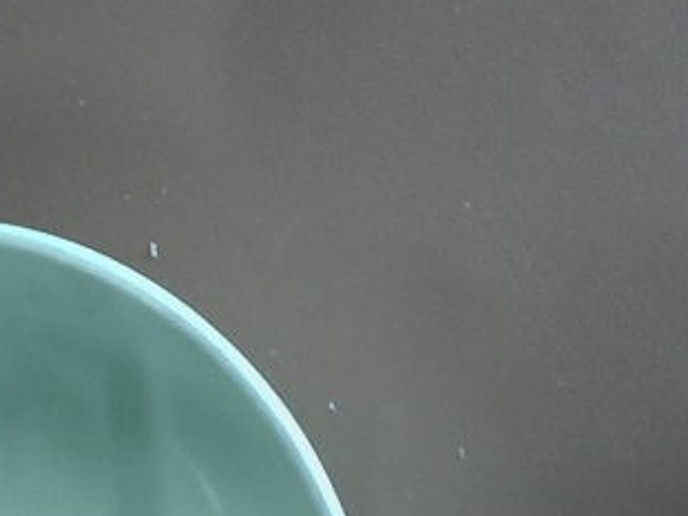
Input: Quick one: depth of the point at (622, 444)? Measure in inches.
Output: 7.5 inches
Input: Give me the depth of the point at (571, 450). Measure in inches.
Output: 7.6 inches
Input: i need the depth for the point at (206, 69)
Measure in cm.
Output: 20.3 centimetres
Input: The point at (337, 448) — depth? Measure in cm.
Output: 19.7 centimetres
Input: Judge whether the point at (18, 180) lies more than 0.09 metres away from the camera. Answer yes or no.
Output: Yes
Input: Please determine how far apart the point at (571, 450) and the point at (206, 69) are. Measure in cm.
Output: 10.1 centimetres
